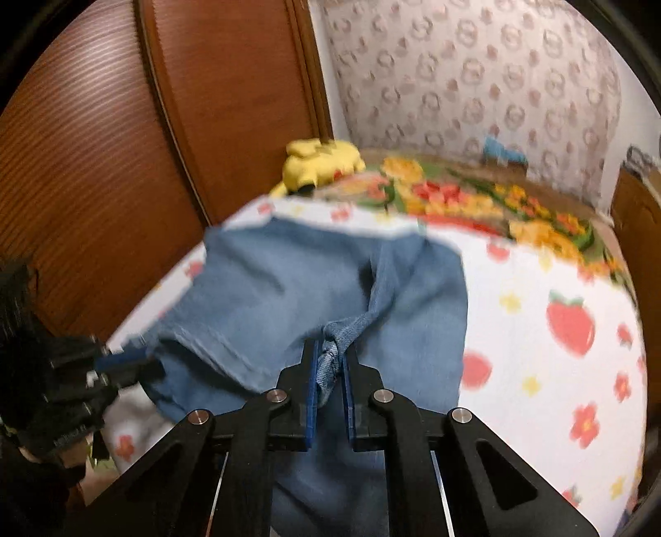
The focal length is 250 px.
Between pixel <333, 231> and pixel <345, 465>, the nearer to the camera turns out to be pixel <345, 465>.
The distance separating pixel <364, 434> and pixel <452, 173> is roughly 127.3 centimeters.
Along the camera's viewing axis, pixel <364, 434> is 6.8 centimeters out.
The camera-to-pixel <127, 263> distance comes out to 59.5 centimeters.
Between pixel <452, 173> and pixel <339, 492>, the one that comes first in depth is pixel <339, 492>.
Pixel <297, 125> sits 98.9 centimeters from the camera.
